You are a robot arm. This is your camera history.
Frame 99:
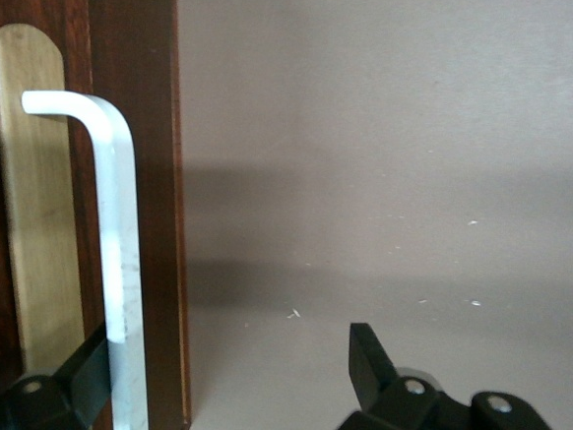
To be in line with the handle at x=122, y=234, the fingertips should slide 3.6 centimeters left.
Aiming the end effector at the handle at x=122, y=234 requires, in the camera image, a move up.
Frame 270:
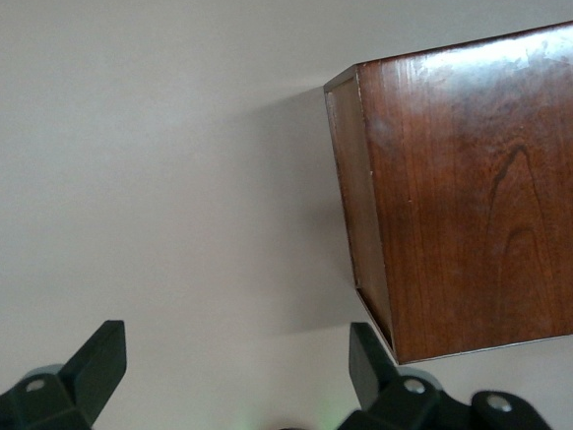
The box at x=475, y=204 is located 34.9 centimeters from the end effector's fingertips.
